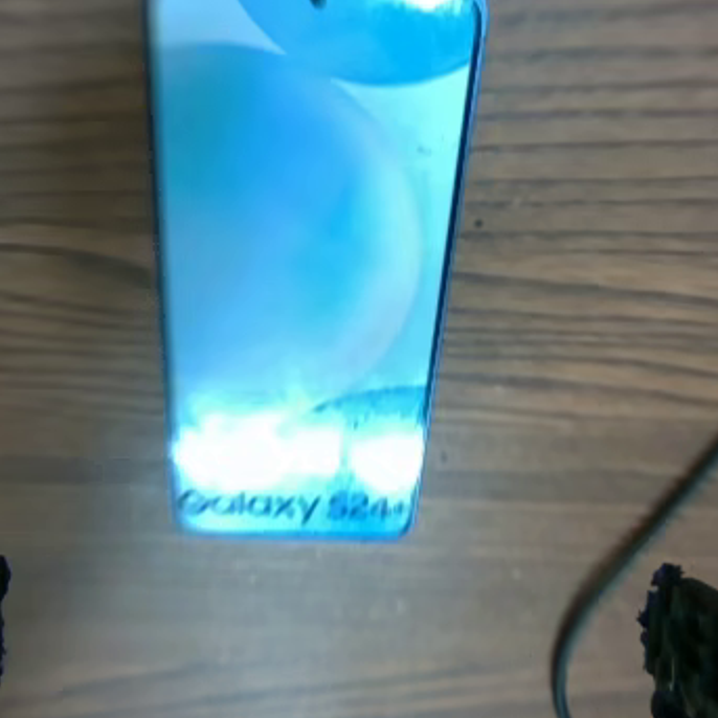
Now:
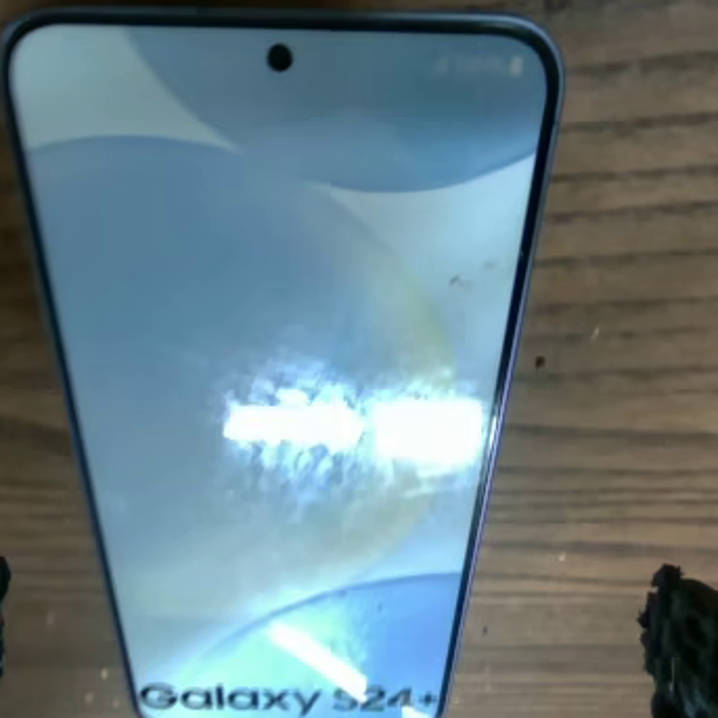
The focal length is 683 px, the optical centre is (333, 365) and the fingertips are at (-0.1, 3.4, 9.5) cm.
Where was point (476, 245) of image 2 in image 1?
[434, 126]
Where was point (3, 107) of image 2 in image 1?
[140, 29]
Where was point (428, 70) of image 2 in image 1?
[405, 6]
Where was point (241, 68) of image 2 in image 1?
[298, 3]
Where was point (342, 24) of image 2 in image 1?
out of view
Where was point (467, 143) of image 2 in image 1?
[430, 53]
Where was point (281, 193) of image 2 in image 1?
[312, 88]
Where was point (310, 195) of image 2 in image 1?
[330, 89]
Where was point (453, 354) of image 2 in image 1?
[418, 207]
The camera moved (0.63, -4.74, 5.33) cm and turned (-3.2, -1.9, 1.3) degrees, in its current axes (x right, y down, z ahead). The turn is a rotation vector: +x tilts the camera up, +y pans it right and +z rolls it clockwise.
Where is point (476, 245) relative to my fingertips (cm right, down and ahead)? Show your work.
Same point in image 1: (434, 126)
Lens distortion: small
Without the rotation = (434, 126) rotated by (3.2, 1.9, -1.3) degrees = (454, 78)
Shift in y = 78 - 245 = -167 px
Pixels from centre = 78 - 365 = -287 px
Depth = (focal length * move down - pixels from centre * move ahead) / shift = (683 * (-4.74) - (-287) * 5.33) / (-167) = (-3237.42 - (-1529.71)) / (-167) = -1707.71 / (-167) = 10.2 cm
Right of the camera = (x - centre x) * depth / focal length = (476 - 333) * 10.2 / 683 = 2.1 cm
Down from the camera = (y - centre y) * depth / focal length = (245 - 365) * 10.2 / 683 = -1.8 cm
From the fingertips = (right, down, depth) - fingertips = (2.1, -1.8, 10.2) - (-0.1, 3.4, 9.5) = (2.2, -5.2, 0.7) cm
Between the fingers? no
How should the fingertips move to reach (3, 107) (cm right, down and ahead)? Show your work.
Same point in image 1: (140, 29)
Lens distortion: small
Without the rotation = (140, 29) rotated by (3.2, 1.9, -1.3) degrees = (151, -12)
Shift in x = 151 - 3 = 148 px
Pixels from centre = 151 - 333 = -182 px
Depth = (focal length * move right - pixels from centre * move ahead) / shift = (683 * 0.63 - (-182) * 5.33) / 148 = (430.29 - (-970.06)) / 148 = 1400.35 / 148 = 9.5 cm
Right of the camera = (x - centre x) * depth / focal length = (3 - 333) * 9.5 / 683 = -4.6 cm
Down from the camera = (y - centre y) * depth / focal length = (107 - 365) * 9.5 / 683 = -3.6 cm
From the fingertips = (right, down, depth) - fingertips = (-4.6, -3.6, 9.5) - (-0.1, 3.4, 9.5) = (-4.5, -7.0, 0.0) cm
Between the fingers? no
